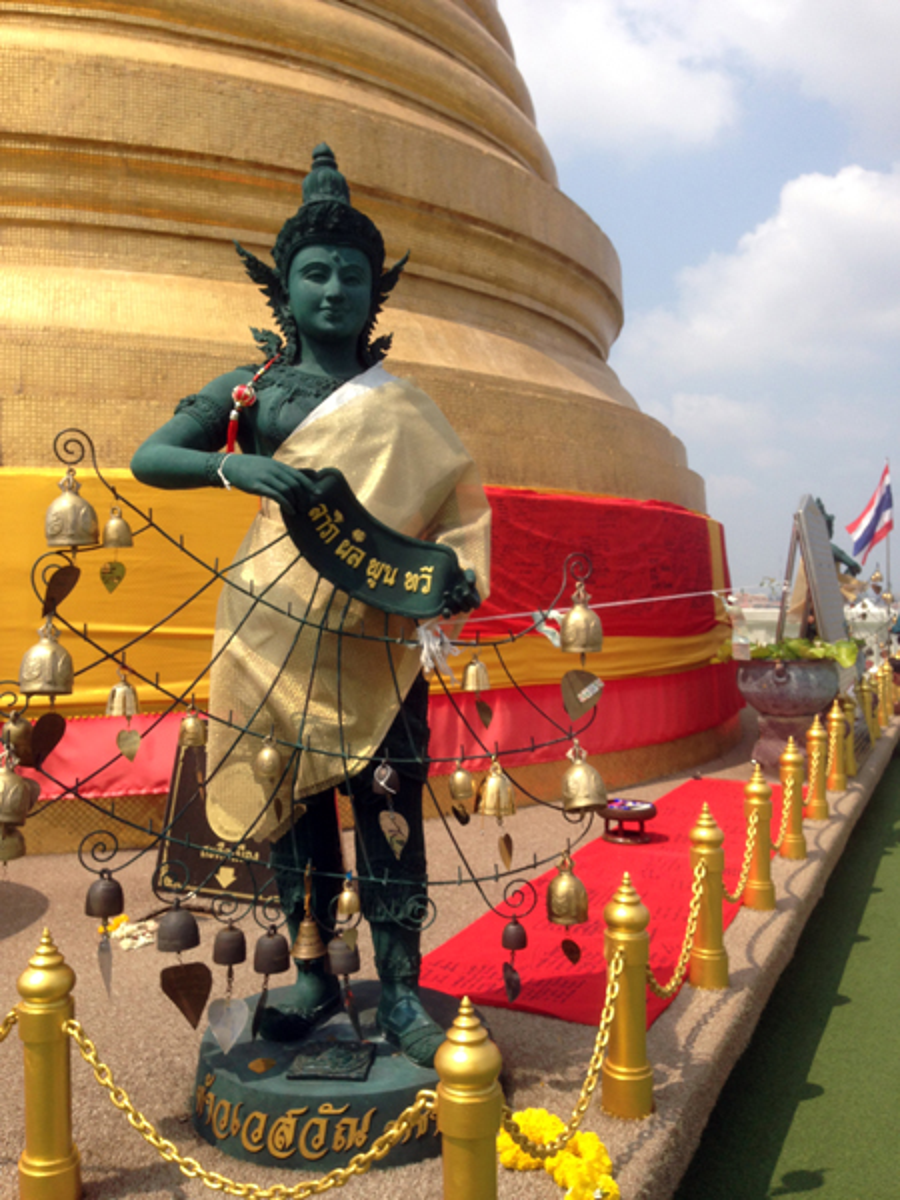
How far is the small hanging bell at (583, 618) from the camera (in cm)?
250.2
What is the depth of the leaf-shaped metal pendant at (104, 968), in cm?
241.2
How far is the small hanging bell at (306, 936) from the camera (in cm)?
283.4
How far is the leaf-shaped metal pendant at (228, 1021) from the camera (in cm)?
252.9
